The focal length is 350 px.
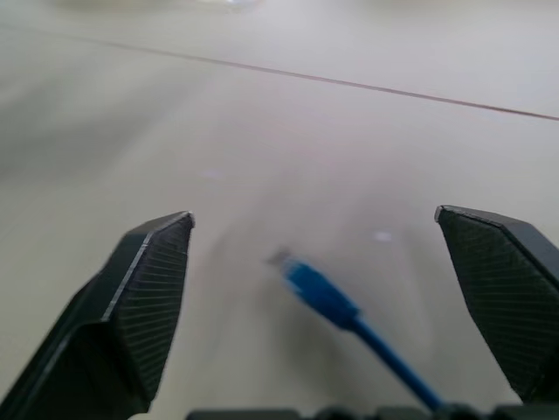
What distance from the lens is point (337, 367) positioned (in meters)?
0.11

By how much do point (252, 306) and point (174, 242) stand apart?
0.05m

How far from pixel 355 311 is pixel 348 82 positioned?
0.513 ft

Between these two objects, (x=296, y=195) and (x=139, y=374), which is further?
(x=296, y=195)

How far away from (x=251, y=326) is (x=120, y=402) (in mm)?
62

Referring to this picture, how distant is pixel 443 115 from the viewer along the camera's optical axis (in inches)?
7.32

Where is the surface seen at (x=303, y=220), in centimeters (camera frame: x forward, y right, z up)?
(15.0, 1.2, -0.5)

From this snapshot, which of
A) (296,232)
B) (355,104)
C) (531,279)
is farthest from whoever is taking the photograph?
(355,104)

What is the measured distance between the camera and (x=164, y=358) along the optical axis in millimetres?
76

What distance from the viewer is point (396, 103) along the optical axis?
20.0cm

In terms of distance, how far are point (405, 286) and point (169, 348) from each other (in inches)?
3.13

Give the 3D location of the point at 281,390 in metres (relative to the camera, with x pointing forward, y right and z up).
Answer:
(0.106, 0.002, -0.056)

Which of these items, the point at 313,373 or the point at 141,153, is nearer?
the point at 313,373

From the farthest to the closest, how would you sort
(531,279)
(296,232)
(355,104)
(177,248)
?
(355,104) → (296,232) → (177,248) → (531,279)

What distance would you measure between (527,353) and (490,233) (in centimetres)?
2.5

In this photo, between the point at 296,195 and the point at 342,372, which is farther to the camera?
the point at 296,195

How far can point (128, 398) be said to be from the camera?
0.07m

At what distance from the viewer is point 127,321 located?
6.1 cm

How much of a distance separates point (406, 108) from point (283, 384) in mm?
160

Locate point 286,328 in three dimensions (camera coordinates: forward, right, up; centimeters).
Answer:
(11.9, 0.4, -4.1)

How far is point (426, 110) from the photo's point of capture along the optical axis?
191 mm

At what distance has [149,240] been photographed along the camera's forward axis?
0.240ft

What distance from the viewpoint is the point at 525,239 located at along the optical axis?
69 mm
